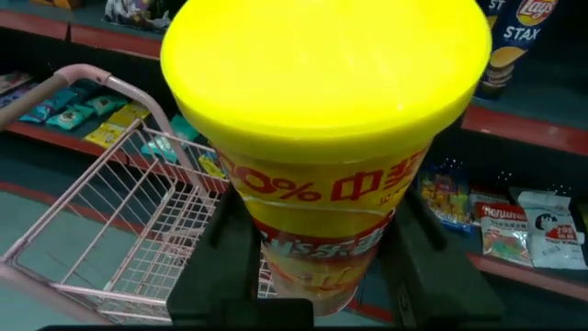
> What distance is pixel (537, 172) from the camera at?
93.1 cm
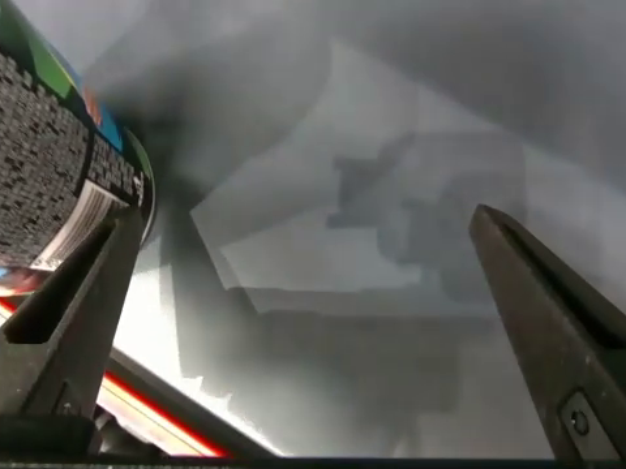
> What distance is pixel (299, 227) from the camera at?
15.1 cm
